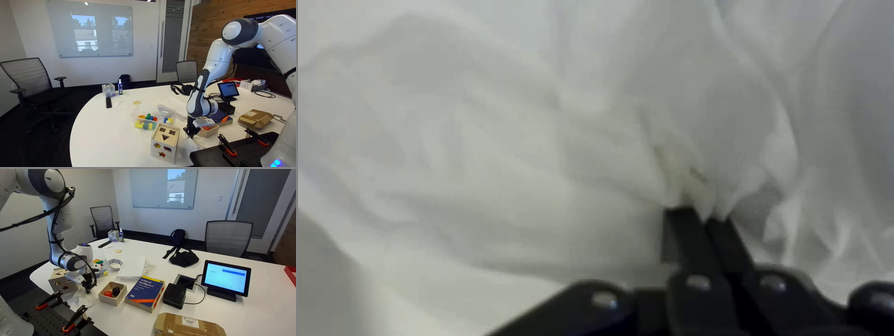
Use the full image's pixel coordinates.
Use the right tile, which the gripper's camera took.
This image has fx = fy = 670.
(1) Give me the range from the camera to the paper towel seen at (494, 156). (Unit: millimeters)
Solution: 159 millimeters
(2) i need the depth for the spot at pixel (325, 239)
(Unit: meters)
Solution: 0.170 meters
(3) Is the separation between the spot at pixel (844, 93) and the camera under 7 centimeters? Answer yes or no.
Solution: no
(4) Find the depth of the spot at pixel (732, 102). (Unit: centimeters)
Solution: 15.8 centimeters
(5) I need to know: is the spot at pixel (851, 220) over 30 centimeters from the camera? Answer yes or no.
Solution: no
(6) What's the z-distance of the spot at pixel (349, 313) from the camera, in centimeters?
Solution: 17.5 centimeters
